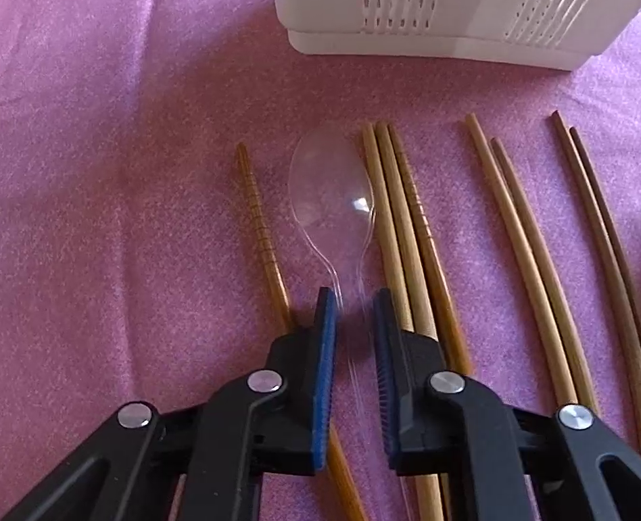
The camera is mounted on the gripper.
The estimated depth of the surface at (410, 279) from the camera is 13.1 centimeters.
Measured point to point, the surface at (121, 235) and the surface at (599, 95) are 20.5 centimeters apart.
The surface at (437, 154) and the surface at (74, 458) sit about 14.0 centimeters from each other.
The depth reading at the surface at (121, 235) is 13.8 centimeters.
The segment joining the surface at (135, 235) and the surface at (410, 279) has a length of 9.6 centimeters.
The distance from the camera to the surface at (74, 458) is 6.0 centimeters.
